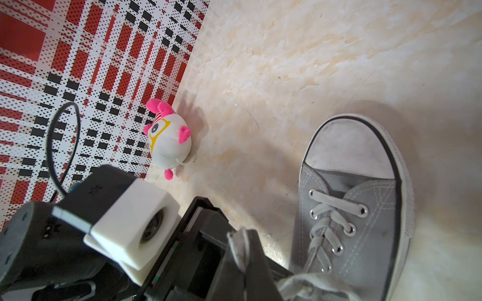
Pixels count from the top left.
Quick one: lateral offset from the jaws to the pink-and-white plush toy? left 157 millimeters
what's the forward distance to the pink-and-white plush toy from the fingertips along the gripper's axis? approx. 265 millimeters
